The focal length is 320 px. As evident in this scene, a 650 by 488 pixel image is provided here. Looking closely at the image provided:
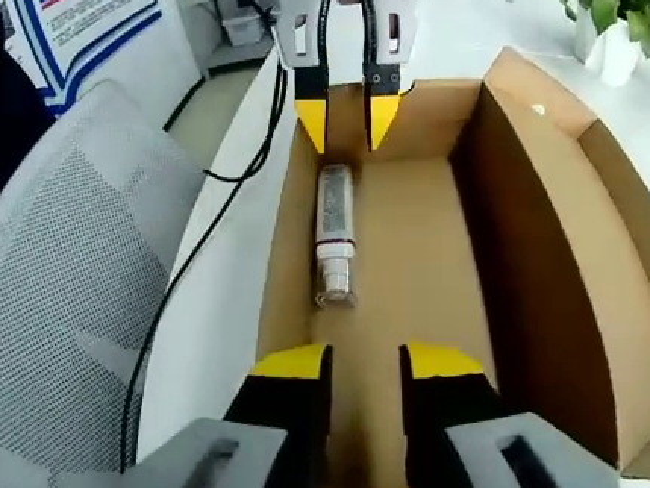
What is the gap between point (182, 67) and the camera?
6.233 ft

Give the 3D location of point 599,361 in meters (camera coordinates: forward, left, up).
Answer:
(0.098, -0.120, -0.059)

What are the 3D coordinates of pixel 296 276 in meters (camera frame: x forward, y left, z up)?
(0.197, 0.018, -0.020)

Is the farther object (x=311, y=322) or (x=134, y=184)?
(x=134, y=184)

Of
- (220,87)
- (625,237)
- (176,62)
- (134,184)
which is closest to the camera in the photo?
(625,237)

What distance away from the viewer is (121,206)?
0.267m

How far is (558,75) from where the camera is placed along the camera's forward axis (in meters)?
0.364

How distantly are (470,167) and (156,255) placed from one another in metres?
0.319

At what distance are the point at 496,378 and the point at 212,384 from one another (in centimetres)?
19.7

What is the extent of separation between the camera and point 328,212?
243 millimetres

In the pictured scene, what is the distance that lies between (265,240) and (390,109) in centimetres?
15.1

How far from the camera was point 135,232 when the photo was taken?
27.8 cm

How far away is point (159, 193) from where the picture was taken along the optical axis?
304 mm

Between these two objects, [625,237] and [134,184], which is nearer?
[625,237]

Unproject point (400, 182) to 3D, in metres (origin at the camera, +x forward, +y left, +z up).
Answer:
(0.283, -0.069, 0.056)

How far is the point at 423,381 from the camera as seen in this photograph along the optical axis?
3.42 inches

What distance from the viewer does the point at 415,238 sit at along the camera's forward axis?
0.248m

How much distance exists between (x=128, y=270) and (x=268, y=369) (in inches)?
9.51

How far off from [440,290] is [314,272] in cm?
9.3

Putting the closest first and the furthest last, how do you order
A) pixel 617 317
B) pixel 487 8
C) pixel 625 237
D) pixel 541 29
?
pixel 617 317, pixel 625 237, pixel 541 29, pixel 487 8

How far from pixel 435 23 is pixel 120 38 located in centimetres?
170.2

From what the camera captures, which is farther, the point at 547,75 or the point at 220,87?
the point at 220,87

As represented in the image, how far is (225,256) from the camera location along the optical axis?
273 mm
